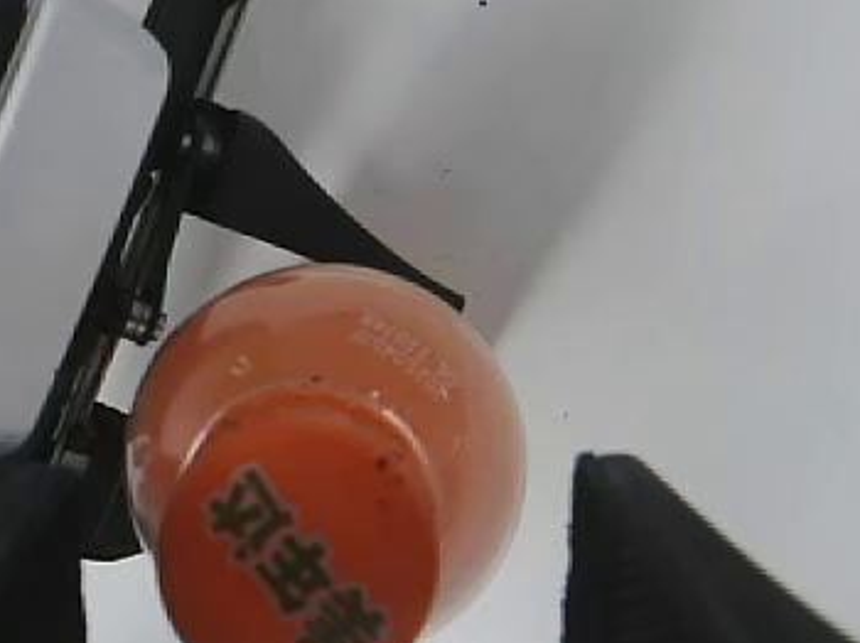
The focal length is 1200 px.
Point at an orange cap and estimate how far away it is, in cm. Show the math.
Location: (298, 531)
Opposite edges: (166, 512), (438, 580)
Span in the image = √((438 - 166)² + (580 - 512)²) = 280 px
Actual span ≈ 3.0 cm
Depth = focal length · actual span / span in the image = 1200 · 3.0 / 280 = 12.9 cm
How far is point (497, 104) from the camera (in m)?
0.360
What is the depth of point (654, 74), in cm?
35.5
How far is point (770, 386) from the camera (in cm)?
35.4
